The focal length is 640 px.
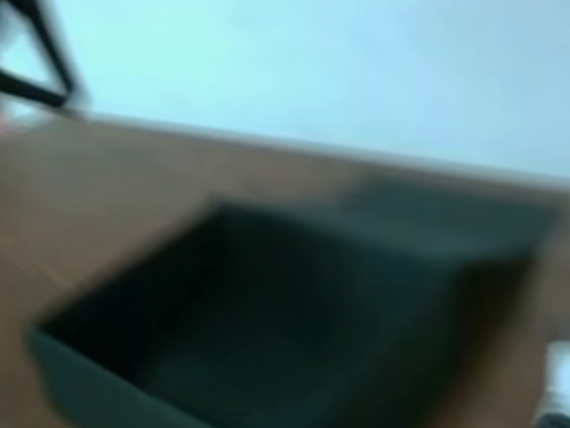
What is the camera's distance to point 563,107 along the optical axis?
2.065ft

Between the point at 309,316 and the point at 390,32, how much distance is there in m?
0.356

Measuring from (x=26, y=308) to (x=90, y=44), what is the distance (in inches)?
23.88

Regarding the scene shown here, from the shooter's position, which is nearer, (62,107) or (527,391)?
(62,107)

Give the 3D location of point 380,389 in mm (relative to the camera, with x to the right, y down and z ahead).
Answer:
(49, 92, 343)

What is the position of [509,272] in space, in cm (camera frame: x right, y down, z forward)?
(16.8, 4.5, 51.1)

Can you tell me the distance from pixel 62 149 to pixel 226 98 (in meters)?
0.248

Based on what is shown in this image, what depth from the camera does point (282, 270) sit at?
48.8cm

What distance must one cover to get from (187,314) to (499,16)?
1.322ft

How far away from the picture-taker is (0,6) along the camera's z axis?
283 mm

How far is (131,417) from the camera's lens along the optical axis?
337 millimetres

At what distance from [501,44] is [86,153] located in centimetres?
53.5

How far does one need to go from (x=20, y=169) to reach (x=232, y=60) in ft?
1.062

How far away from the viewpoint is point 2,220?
0.710m

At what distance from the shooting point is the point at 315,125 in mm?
810

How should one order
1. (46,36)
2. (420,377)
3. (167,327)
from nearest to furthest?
(46,36)
(420,377)
(167,327)

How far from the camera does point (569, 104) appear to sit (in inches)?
24.64

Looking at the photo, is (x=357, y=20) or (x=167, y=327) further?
(x=357, y=20)

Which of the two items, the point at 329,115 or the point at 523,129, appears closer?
the point at 523,129

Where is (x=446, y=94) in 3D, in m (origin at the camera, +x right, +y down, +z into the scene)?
(0.163, -0.123, 0.693)

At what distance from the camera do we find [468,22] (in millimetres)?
651

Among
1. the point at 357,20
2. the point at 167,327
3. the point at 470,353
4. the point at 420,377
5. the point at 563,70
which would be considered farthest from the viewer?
the point at 357,20

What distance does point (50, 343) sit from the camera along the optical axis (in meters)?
0.363
